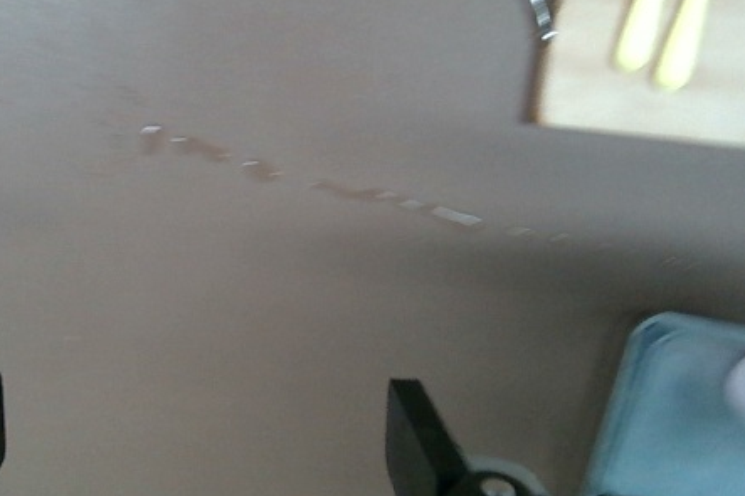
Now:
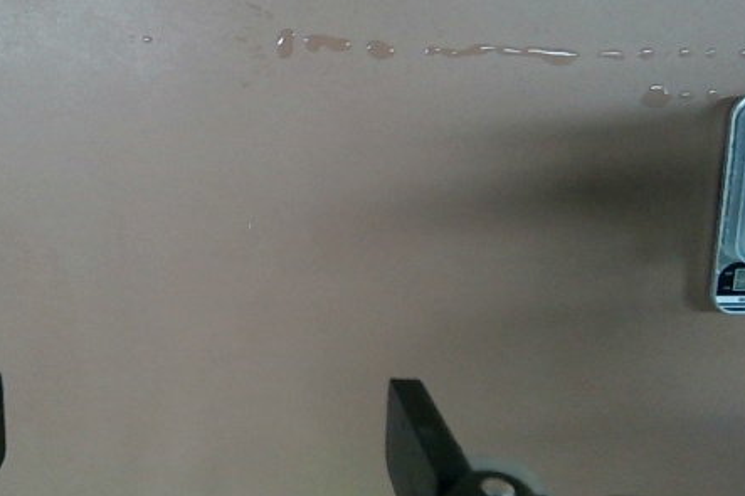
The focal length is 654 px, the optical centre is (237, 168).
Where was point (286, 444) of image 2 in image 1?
out of view
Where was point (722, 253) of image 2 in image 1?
[588, 484]
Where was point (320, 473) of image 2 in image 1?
out of view
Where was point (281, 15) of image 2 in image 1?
[154, 105]
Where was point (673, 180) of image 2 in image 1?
[558, 384]
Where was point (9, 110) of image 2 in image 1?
out of view
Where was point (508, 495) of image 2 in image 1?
on the gripper
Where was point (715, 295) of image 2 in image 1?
out of view
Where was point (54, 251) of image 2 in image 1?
out of view
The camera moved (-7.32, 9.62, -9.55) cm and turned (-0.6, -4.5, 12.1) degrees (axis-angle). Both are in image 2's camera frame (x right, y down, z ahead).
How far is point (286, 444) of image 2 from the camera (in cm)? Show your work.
In image 1: out of view, so can't triangulate
Estimated depth ≈ 67.1 cm
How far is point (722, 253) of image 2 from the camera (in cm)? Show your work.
In image 1: (588, 484)
Lens distortion: small
Corrected for the turn = (588, 484) rotated by (0.6, 4.5, -12.1) degrees = (717, 402)
Disparity in y = 402 - 253 = 149 px
Pixels from centre = 402 - 168 = 234 px
Depth = (focal length × move down - pixels from centre × move ahead) / disparity = (654 × 9.62 - 234 × (-9.55)) / 149 = (6291.48 - (-2234.7)) / 149 = 8526.18 / 149 = 57.2 cm
